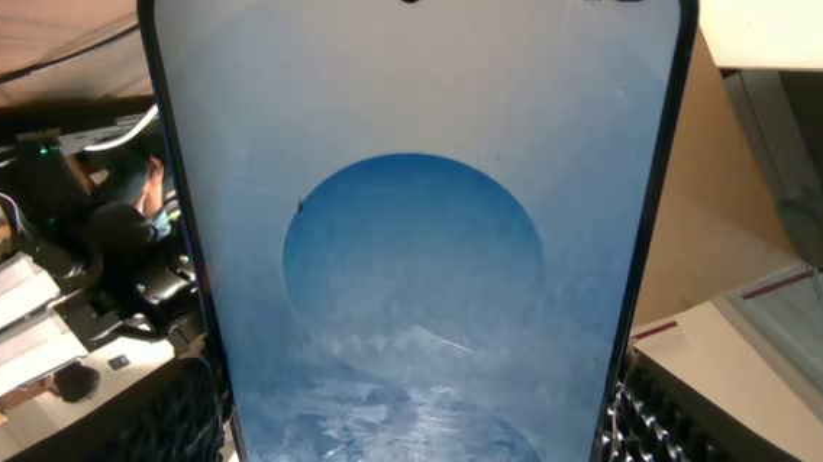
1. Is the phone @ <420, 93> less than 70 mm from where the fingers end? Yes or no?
yes
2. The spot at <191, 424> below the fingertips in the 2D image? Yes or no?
yes
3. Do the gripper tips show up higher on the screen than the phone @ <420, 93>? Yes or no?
no
